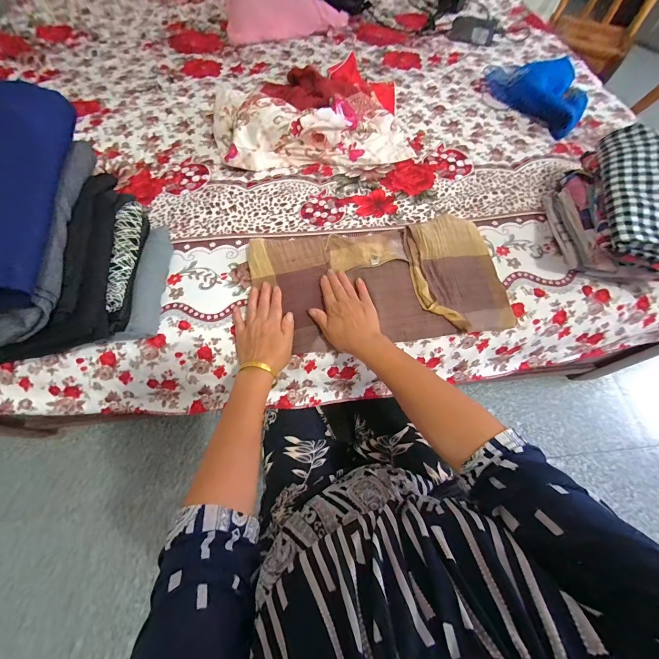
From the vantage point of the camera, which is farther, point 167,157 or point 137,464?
point 137,464

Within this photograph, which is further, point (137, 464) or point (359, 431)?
point (137, 464)

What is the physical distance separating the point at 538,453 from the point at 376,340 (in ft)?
0.702

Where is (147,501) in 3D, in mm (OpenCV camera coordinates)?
(-496, 468, 810)

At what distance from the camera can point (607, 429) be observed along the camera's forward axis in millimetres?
856

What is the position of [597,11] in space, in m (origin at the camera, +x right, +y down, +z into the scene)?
(1.073, -1.271, 1.188)

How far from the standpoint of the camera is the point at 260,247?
1.675ft

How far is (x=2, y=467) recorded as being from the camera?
32.64 inches

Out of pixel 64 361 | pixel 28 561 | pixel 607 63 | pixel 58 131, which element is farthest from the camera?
pixel 607 63

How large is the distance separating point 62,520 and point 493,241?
121.0 centimetres

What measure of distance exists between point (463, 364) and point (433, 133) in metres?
0.551

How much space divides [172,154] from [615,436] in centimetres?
136.4

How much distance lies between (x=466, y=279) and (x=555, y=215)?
24.2cm

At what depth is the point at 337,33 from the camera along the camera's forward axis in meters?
0.874

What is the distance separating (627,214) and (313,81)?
0.690 metres

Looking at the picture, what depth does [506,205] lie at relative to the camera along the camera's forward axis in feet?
1.916

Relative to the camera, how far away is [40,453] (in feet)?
2.761

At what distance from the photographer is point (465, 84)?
0.786 m

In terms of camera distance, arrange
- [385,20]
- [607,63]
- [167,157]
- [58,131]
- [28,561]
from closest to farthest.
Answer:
[58,131]
[167,157]
[28,561]
[385,20]
[607,63]

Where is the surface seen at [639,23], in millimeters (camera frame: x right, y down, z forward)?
(1146, -1132, 1100)

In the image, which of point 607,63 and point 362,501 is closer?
point 362,501

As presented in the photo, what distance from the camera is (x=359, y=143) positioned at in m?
0.658

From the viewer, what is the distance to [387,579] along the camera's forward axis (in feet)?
0.727
